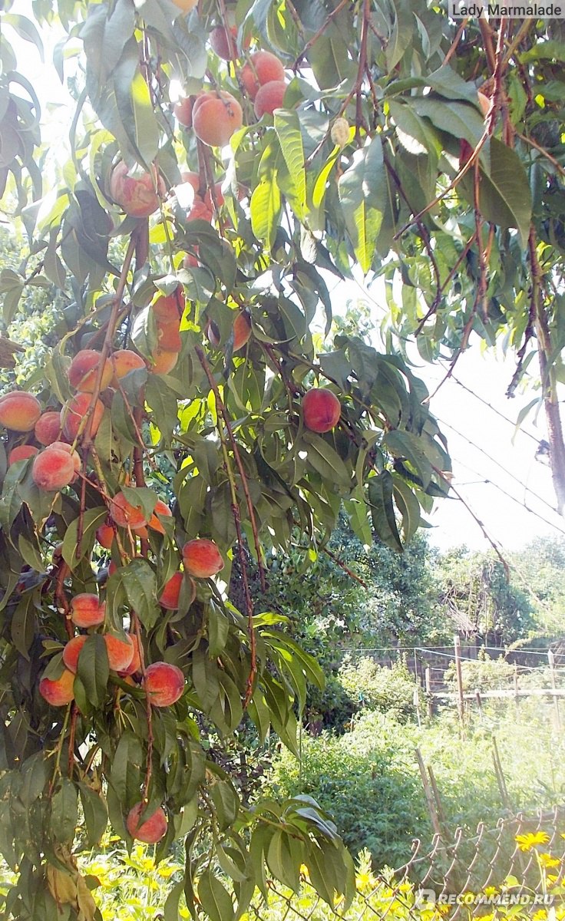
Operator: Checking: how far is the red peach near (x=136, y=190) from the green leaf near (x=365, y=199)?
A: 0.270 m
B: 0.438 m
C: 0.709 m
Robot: B
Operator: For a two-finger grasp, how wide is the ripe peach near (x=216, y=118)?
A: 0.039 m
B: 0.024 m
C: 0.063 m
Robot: C
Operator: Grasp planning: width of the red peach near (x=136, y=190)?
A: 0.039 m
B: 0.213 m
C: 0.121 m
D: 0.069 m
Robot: D
